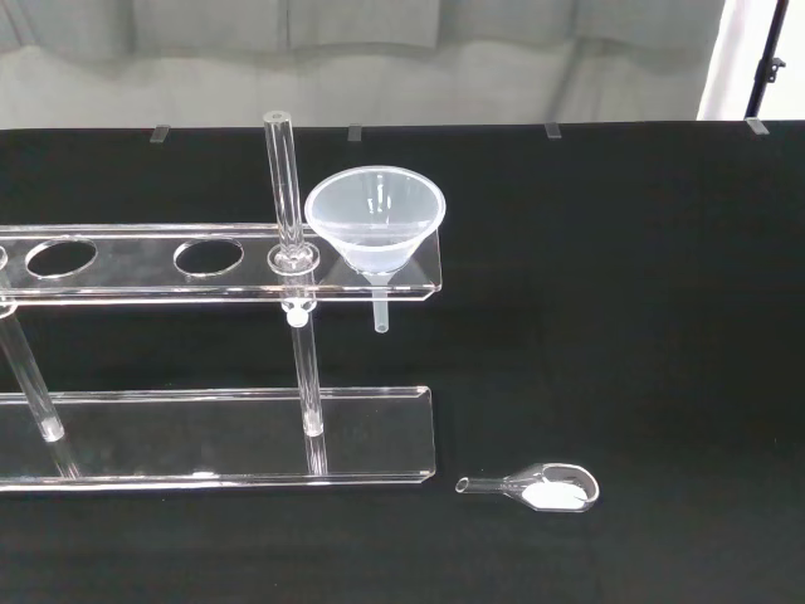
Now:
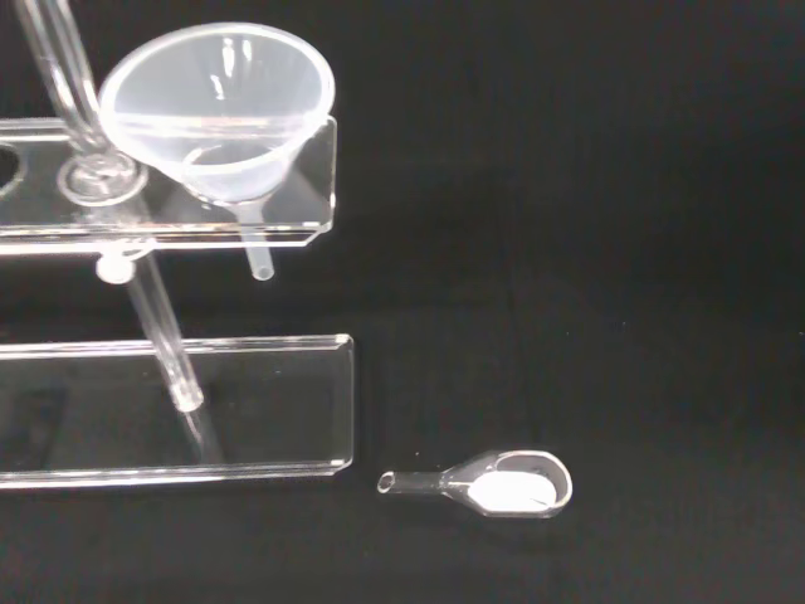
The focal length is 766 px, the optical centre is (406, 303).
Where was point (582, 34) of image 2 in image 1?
[595, 174]
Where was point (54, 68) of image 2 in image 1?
[281, 192]
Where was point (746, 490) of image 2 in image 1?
[728, 497]
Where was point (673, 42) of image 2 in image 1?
[667, 180]
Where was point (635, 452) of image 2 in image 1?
[645, 470]
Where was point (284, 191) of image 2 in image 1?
[404, 271]
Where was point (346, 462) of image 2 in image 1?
[431, 472]
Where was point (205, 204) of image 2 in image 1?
[355, 275]
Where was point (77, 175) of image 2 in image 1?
[279, 256]
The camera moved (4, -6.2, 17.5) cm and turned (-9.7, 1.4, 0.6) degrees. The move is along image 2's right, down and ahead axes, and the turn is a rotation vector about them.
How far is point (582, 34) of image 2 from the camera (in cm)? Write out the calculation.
Same point in image 1: (595, 174)
Lens distortion: small
Corrected for the turn = (595, 174) rotated by (9.7, -1.4, -0.6) degrees = (581, 35)
Shift in x = 581 - 582 = -1 px, too small to triangulate
Depth: about 75.7 cm
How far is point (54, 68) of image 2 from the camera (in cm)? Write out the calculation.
Same point in image 1: (281, 192)
Lens distortion: small
Corrected for the turn = (281, 192) rotated by (9.7, -1.4, -0.6) degrees = (254, 56)
Shift in x = 254 - 54 = 200 px
Pixels from centre = 254 - 406 = -152 px
Depth = (focal length * move right - pixels from centre * move ahead) / shift = (766 * 4 - (-152) * 17.5) / 200 = (3064 - (-2660)) / 200 = 5724 / 200 = 28.6 cm
